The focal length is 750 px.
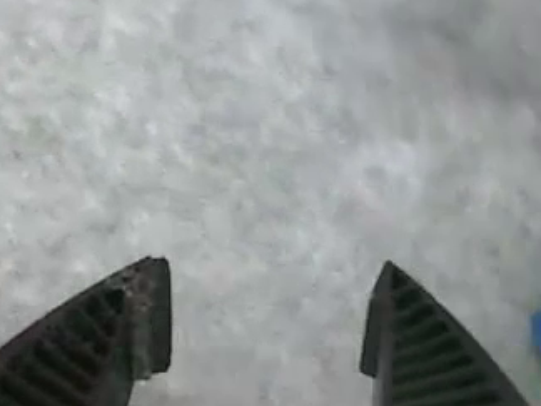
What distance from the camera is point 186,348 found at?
0.751 feet

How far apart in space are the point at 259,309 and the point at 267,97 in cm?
6.6

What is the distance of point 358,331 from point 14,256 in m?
0.103

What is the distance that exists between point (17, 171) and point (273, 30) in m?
0.078

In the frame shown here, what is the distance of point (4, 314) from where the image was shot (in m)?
0.221

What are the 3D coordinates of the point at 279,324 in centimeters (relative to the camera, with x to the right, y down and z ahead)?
(0.3, 3.6, 22.6)

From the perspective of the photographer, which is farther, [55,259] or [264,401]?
[264,401]

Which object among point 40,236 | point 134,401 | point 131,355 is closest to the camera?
point 131,355

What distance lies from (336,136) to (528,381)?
0.337 ft

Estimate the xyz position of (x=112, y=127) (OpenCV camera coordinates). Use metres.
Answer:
(-0.041, -0.020, 0.194)

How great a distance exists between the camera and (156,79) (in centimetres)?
18.8

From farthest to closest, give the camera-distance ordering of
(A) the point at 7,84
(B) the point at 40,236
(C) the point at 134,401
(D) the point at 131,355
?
1. (C) the point at 134,401
2. (B) the point at 40,236
3. (A) the point at 7,84
4. (D) the point at 131,355

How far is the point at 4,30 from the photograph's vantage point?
0.592ft

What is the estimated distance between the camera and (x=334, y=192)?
20.6 cm

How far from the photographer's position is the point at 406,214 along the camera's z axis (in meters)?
0.209

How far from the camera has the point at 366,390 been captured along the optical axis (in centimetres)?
23.8

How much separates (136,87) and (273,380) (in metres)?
0.102

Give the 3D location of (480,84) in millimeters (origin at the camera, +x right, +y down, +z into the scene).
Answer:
(53, -30, 192)

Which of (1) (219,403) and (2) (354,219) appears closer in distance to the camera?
(2) (354,219)

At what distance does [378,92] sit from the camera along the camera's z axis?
0.631 ft

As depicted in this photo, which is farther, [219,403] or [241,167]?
[219,403]

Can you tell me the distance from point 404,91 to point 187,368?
107mm

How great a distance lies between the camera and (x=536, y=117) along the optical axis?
19.7 centimetres
